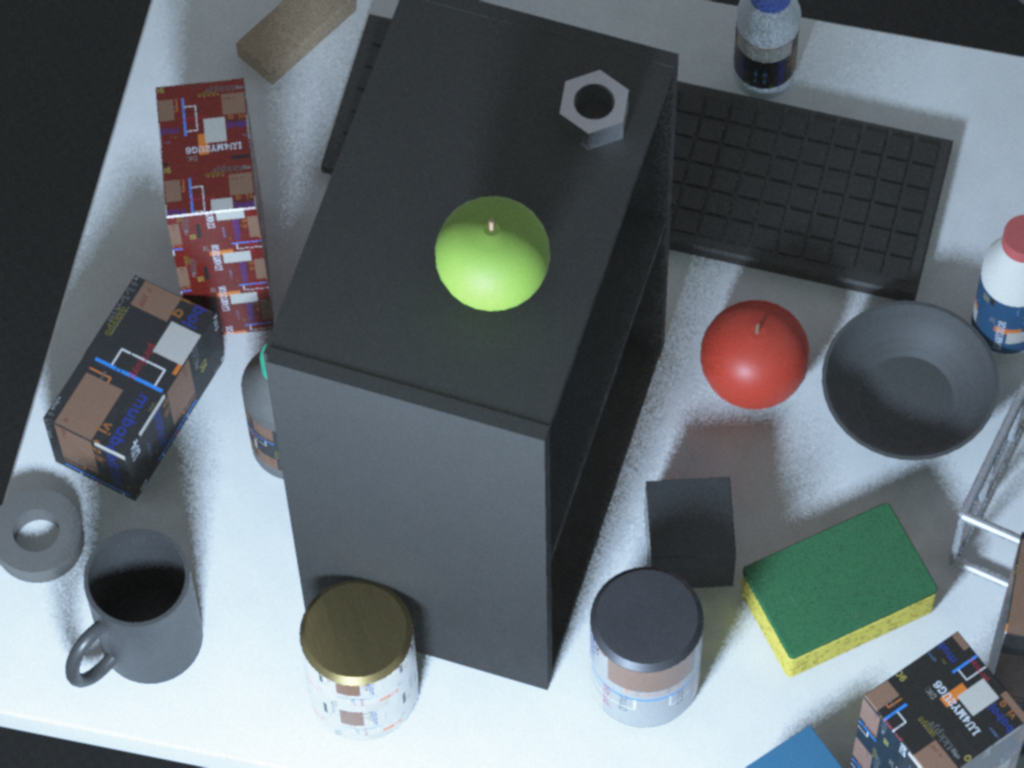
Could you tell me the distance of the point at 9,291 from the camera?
3731mm

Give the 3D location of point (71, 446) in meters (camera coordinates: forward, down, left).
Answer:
(2.651, 0.043, 0.300)

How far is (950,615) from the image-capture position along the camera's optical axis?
8.655 feet

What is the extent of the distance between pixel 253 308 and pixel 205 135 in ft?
0.518

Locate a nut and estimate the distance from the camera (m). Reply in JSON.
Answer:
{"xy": [594, 91], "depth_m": 2.343}

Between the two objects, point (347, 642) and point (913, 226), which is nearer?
point (347, 642)

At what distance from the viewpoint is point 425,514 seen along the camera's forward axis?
7.909 feet

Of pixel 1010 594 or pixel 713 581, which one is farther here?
pixel 713 581

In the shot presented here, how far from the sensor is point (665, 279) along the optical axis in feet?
8.614

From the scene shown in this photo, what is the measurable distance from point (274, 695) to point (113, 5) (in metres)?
1.399

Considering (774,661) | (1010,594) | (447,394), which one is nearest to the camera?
(447,394)

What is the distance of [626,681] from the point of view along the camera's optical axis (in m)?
2.531

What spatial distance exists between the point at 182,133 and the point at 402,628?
0.367 meters

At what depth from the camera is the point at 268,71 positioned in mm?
2808

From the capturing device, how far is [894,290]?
107.47 inches

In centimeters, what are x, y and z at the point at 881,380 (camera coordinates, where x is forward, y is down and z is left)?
(271.0, -0.2, -25.8)

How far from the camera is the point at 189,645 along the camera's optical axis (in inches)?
102.45

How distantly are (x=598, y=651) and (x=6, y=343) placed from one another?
131.7 centimetres

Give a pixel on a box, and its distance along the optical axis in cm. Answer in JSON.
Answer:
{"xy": [134, 387], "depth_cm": 263.9}
